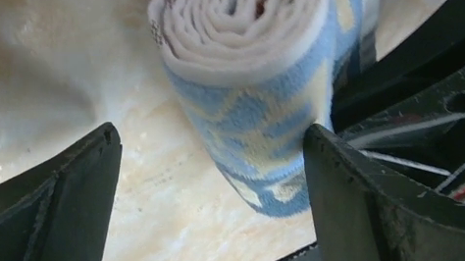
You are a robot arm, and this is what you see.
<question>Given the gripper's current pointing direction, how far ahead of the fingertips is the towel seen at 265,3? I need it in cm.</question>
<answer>2.1 centimetres.</answer>
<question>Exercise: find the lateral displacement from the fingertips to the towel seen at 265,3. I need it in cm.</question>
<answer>Right 1.7 centimetres.</answer>
